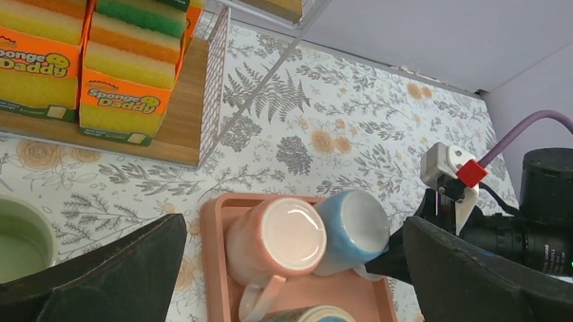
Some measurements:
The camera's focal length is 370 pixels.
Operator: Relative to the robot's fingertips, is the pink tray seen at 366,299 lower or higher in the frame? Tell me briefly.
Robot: The pink tray seen at 366,299 is lower in the frame.
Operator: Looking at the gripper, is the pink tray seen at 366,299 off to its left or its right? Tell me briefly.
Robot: It's right for the pink tray.
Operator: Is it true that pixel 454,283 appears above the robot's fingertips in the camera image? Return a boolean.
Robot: False.
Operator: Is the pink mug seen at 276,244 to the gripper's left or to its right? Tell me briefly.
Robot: Easy: left.
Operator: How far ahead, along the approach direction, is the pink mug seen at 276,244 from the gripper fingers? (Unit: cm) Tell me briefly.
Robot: Roughly 9.3 cm.
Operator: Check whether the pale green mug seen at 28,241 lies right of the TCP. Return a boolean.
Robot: false
